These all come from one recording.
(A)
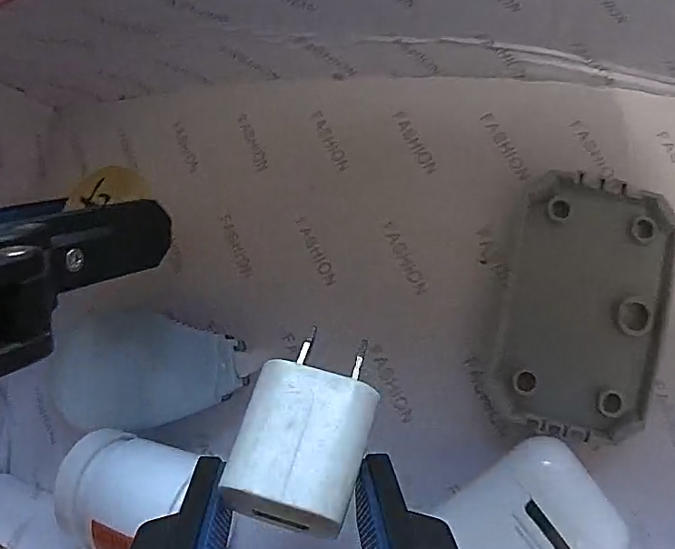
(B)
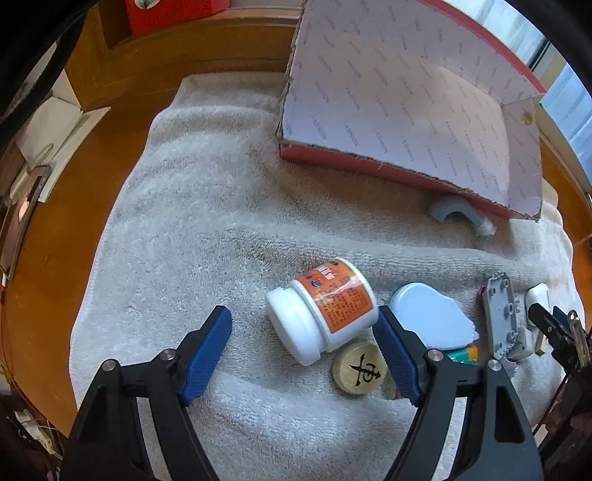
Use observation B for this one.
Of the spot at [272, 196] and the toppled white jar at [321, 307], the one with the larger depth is the spot at [272, 196].
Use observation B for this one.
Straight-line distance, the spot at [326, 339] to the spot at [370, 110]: 0.181 m.
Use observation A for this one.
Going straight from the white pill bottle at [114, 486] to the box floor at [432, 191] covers 0.122 m.
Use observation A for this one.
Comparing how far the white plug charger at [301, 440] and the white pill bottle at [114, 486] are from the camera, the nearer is the white plug charger.
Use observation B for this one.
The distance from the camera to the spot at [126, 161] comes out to 0.164 m.
